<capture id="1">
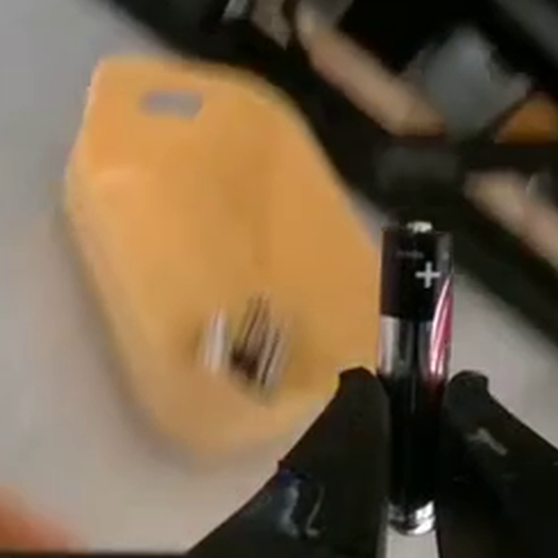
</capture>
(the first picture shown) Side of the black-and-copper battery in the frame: right.
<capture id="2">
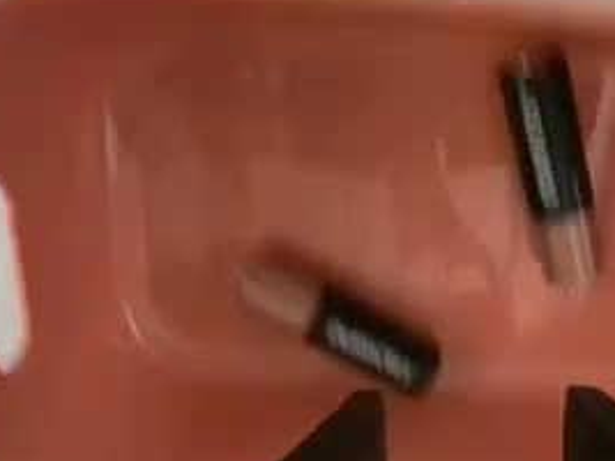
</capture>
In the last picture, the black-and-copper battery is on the right.
